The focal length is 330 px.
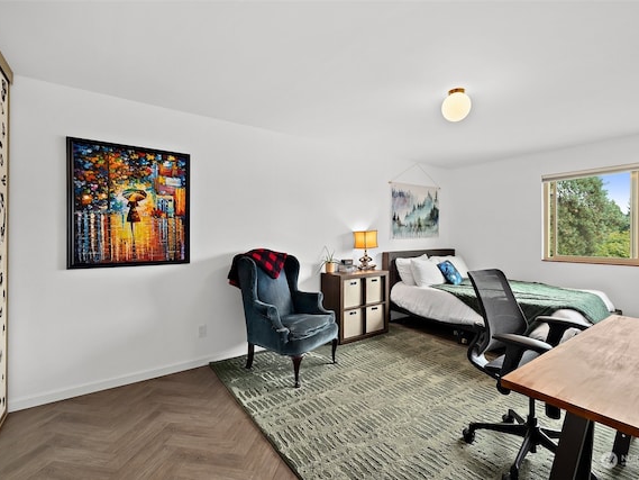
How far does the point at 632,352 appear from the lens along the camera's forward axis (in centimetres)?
153

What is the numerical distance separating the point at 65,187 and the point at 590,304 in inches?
186

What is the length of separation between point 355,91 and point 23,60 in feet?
7.51

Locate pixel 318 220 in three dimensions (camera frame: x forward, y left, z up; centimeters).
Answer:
(405, 1, 23)

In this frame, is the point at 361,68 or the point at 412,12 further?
the point at 361,68

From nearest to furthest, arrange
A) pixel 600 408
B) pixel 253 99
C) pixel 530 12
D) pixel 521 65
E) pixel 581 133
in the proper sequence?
1. pixel 600 408
2. pixel 530 12
3. pixel 521 65
4. pixel 253 99
5. pixel 581 133

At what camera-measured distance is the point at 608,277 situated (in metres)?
3.98

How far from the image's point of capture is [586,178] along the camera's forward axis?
168 inches

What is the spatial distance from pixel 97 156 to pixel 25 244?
824mm

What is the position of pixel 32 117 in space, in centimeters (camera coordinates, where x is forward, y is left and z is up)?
(249, 211, 90)

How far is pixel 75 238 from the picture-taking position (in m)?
2.62

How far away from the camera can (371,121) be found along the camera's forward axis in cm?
339

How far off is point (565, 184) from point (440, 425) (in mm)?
3918

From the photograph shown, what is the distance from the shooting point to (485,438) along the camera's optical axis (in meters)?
2.05

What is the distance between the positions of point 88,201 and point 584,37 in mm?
3558

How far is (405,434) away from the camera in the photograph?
6.93 feet

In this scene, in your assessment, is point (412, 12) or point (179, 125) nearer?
point (412, 12)

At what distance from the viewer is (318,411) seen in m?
2.39

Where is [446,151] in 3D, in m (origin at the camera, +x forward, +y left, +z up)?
(4.50, -1.72, 1.20)

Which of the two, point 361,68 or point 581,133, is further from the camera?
point 581,133

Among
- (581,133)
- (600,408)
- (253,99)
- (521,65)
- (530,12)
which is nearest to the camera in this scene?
(600,408)

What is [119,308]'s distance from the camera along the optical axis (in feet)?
9.31

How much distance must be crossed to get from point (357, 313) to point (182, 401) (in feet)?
6.66
